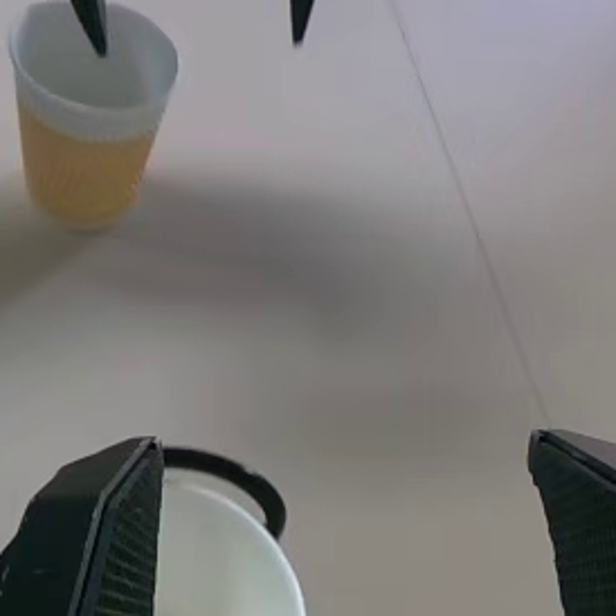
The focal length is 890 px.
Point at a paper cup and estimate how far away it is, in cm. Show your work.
Pixel: (91, 111)
Edges: (19, 114), (162, 114)
Apparent size = 162 - 19 = 143 px
True size ≈ 5.9 cm
Distance = focal length × true size / apparent size = 890 × 5.9 / 143 = 36.7 cm
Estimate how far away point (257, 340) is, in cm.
40.6
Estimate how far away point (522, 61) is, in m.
0.579
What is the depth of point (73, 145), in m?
0.366
